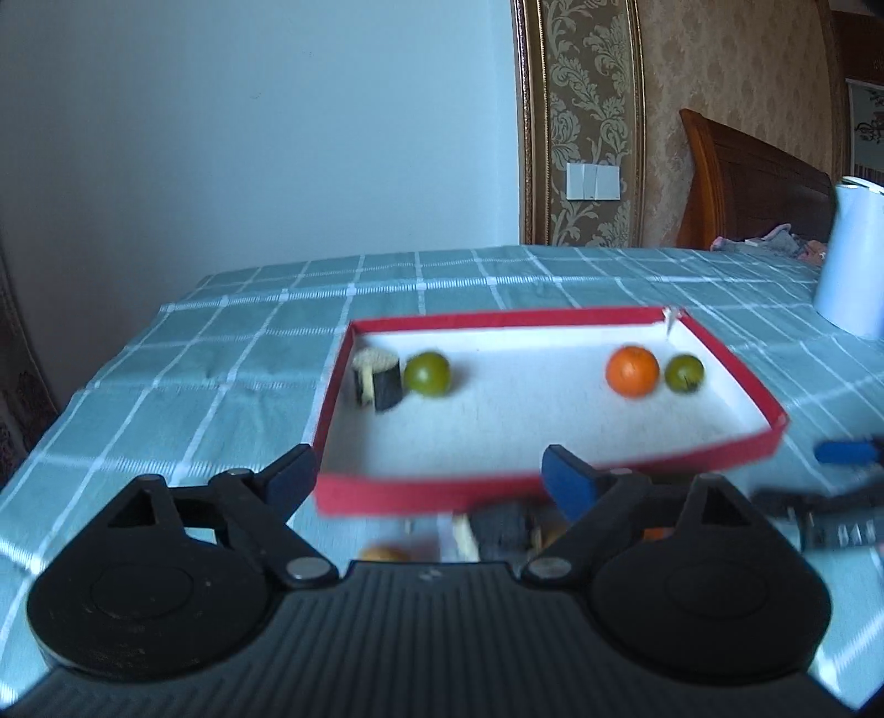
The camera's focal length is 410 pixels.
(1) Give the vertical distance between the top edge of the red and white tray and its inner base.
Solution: 3.0cm
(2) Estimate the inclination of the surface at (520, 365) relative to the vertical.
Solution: 88 degrees
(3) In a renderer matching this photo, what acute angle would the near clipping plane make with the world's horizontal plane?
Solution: 60 degrees
